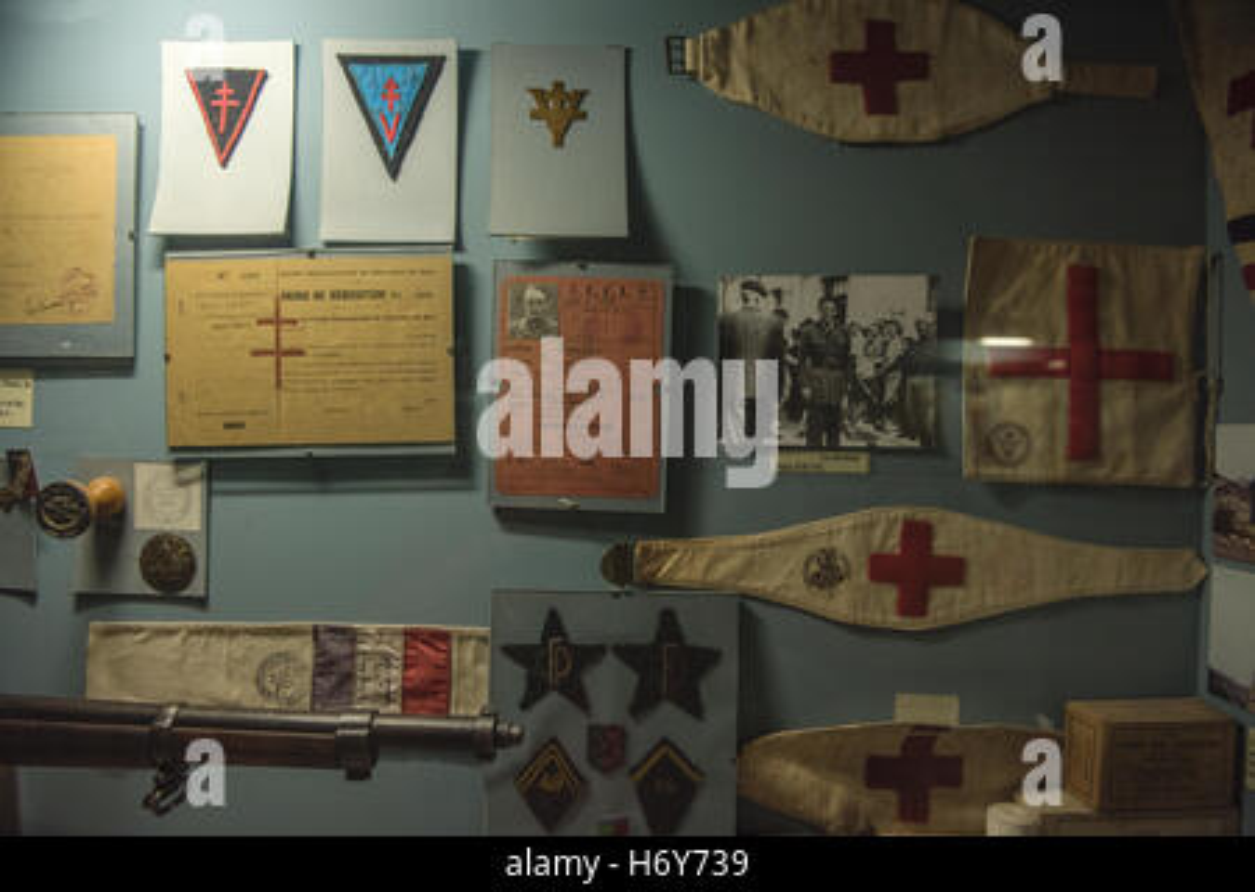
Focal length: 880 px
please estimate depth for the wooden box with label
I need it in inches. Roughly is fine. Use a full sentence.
The range from the camera to the wooden box with label is 22 inches.
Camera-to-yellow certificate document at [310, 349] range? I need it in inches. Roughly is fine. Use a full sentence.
The range from the camera to the yellow certificate document at [310, 349] is 24 inches.
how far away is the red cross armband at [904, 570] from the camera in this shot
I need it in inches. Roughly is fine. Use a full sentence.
The distance between the lens and the red cross armband at [904, 570] is 24 inches.
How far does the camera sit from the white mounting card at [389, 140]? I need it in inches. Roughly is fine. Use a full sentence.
As far as I can tell, the white mounting card at [389, 140] is 23 inches from the camera.
